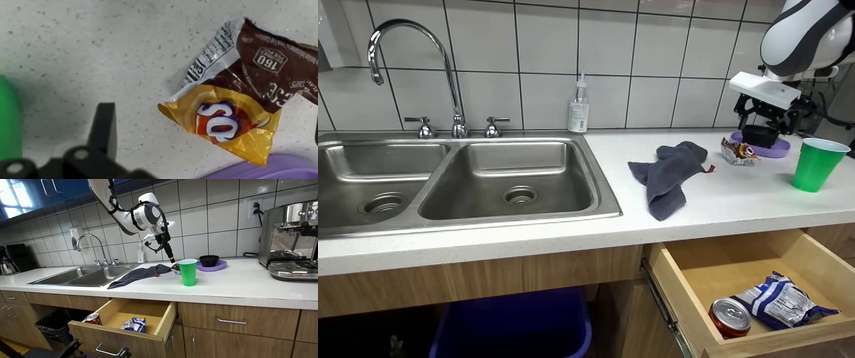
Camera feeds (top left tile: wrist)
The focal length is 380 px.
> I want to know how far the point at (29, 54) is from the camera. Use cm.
about 24.3 cm
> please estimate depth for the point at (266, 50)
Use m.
about 0.235 m
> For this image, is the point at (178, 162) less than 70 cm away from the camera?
yep
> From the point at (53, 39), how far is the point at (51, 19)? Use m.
about 0.014 m
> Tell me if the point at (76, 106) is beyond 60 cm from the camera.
nope
